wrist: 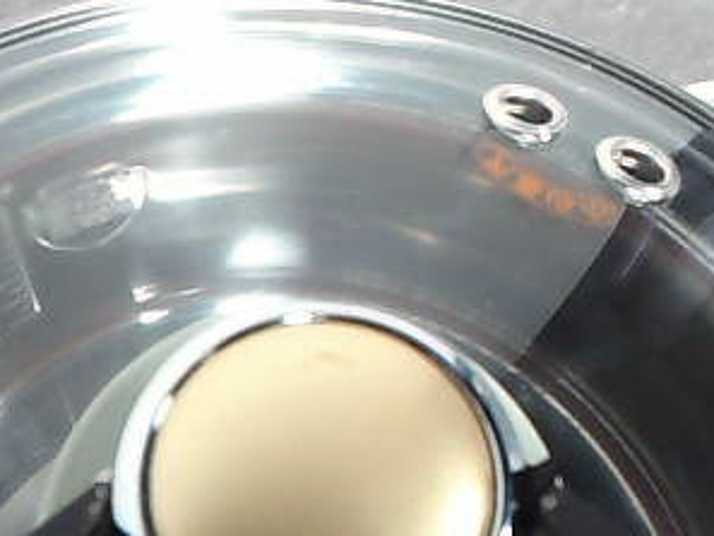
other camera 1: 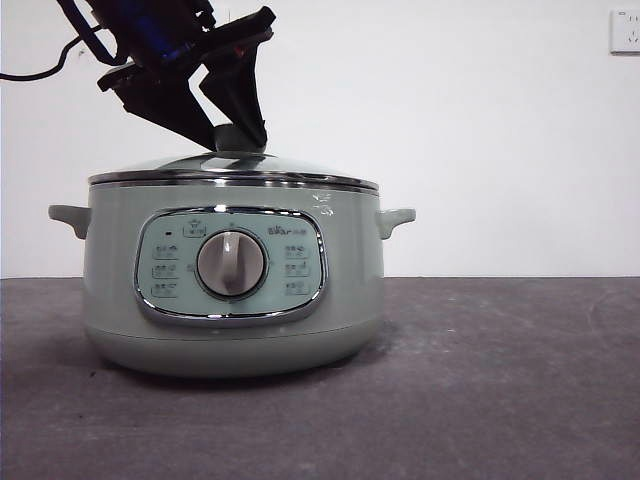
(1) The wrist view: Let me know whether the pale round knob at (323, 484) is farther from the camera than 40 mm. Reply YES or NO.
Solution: YES
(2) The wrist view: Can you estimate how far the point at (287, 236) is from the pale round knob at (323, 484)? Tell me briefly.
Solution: 97 mm
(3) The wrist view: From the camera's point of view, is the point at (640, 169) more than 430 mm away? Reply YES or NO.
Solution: NO
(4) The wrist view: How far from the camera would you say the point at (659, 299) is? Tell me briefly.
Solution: The point at (659, 299) sits about 202 mm away.
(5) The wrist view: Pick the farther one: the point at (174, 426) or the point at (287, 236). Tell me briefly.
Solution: My answer is the point at (287, 236).
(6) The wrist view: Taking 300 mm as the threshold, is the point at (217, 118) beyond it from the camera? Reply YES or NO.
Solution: NO
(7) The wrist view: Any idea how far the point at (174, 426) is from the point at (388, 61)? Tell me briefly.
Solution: 109 mm
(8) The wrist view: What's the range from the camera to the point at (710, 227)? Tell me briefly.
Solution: Estimated at 200 mm.
